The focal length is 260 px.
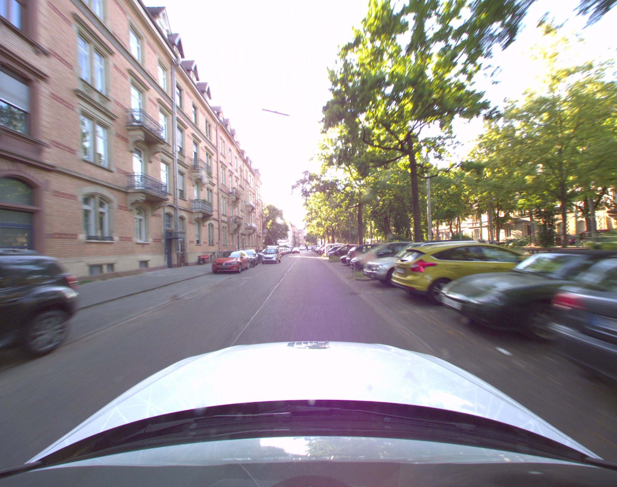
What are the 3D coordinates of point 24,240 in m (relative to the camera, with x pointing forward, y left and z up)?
(9.27, 10.44, 0.11)

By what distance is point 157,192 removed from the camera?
15570 millimetres

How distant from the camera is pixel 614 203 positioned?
31732 mm

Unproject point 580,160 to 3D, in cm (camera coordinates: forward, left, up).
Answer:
(1299, -1355, 407)

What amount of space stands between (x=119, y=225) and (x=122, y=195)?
1.70 m

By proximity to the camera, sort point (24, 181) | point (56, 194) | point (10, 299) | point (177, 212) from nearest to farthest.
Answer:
point (10, 299) < point (24, 181) < point (56, 194) < point (177, 212)

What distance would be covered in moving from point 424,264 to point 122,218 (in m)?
14.9

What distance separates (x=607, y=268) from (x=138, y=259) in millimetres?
17676

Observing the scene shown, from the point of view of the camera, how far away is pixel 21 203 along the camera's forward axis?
9.09m

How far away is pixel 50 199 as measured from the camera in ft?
32.1

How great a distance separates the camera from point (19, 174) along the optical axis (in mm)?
8757

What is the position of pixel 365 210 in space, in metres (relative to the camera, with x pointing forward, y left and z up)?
(30.77, -6.81, 3.93)

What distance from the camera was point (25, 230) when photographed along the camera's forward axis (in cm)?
942

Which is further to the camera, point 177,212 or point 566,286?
point 177,212

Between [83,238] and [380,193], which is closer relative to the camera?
[83,238]

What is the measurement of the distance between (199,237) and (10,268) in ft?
69.6

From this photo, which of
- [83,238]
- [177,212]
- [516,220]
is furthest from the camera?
[516,220]

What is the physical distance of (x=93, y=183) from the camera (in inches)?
467

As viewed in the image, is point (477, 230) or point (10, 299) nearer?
point (10, 299)

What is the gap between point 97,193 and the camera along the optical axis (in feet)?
39.7

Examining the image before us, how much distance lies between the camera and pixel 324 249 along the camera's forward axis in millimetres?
38823

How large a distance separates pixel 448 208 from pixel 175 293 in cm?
3301

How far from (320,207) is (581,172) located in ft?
81.5
